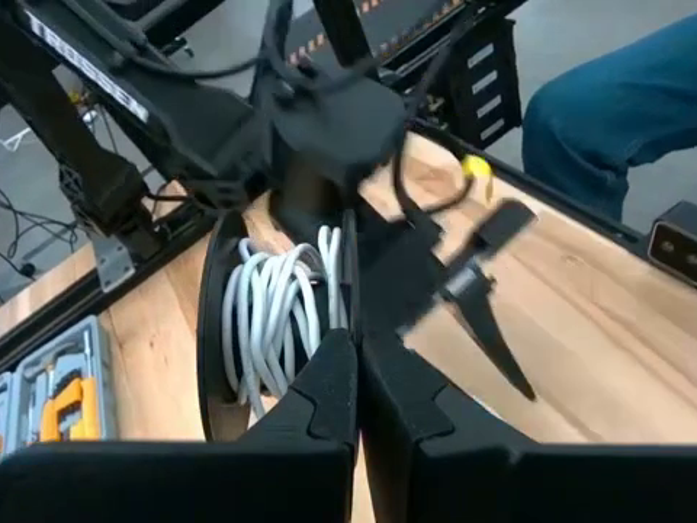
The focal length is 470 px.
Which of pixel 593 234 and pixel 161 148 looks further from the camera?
pixel 593 234

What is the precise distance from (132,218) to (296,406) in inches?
23.16

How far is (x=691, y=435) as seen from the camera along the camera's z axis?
1.006ft

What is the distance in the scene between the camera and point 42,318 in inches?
24.69

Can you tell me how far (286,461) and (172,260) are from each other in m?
0.640

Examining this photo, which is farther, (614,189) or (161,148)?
(614,189)

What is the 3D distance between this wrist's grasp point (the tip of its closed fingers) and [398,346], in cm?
2.1

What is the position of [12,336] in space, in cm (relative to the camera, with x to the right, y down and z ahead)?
(-47.4, 10.5, 62.4)

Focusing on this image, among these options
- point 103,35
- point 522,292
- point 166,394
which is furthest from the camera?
point 166,394

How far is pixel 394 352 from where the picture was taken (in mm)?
87

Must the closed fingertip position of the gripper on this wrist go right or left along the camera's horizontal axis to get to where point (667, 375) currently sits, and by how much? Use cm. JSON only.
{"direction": "right", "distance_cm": 21.4}

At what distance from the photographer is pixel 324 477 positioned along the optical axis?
0.110ft

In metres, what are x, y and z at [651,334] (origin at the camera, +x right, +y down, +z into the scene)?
(0.218, 0.053, 0.353)

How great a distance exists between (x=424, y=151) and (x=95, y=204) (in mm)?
390

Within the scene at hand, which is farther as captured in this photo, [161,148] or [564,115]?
[564,115]

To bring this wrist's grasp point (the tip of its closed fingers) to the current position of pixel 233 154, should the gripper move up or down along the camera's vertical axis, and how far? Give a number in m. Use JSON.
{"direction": "up", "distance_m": 0.091}

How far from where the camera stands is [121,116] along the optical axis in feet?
1.143

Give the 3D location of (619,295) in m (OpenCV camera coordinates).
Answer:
(0.210, 0.027, 0.380)

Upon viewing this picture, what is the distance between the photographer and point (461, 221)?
1.599 ft

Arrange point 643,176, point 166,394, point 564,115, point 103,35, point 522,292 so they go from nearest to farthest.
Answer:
point 103,35 < point 522,292 < point 166,394 < point 564,115 < point 643,176

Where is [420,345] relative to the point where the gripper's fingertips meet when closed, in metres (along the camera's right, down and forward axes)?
(0.060, 0.053, 0.305)

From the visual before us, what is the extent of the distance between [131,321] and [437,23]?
1.992 feet

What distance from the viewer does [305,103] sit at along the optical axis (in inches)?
9.69

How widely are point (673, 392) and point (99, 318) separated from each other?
0.616 meters

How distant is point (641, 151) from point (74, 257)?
0.830 m

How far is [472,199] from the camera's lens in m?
0.500

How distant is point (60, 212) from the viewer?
90.76 inches
